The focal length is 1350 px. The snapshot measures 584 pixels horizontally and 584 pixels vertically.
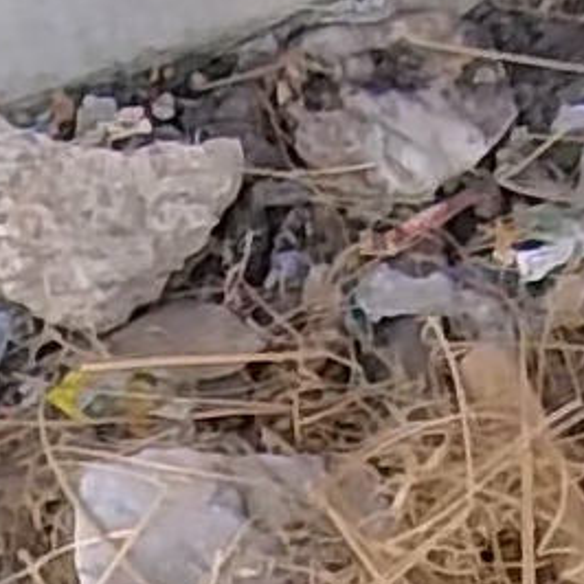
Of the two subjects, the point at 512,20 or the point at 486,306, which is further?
the point at 512,20

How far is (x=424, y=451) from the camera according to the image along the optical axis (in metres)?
0.857

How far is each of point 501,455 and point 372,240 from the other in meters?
0.331

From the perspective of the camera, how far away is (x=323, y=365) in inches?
40.46

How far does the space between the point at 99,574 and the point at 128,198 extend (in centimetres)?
36.6

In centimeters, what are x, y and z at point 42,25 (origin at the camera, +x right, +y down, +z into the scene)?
(-21.2, -22.7, 114.5)

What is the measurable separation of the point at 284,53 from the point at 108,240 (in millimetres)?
278

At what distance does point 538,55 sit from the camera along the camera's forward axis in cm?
129.7

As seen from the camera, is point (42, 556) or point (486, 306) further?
point (486, 306)

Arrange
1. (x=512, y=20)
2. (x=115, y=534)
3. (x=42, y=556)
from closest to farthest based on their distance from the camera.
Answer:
(x=115, y=534) → (x=42, y=556) → (x=512, y=20)

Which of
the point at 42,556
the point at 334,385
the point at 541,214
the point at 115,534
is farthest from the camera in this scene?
the point at 541,214

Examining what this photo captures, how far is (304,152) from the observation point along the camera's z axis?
114.5 cm

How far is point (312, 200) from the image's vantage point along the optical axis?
1.147 meters

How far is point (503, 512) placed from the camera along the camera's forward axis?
32.25 inches

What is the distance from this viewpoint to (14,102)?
1177 millimetres

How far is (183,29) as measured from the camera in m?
1.211

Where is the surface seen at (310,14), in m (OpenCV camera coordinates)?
(0.016, -0.254, 1.253)

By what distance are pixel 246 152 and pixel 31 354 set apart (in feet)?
0.857

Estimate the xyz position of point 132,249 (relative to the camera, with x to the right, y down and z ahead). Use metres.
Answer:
(-0.122, -0.033, 1.027)

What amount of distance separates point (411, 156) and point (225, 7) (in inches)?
8.95

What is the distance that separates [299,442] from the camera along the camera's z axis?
3.165 feet

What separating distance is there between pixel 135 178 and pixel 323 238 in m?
0.168

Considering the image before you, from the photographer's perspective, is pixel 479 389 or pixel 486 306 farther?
pixel 486 306
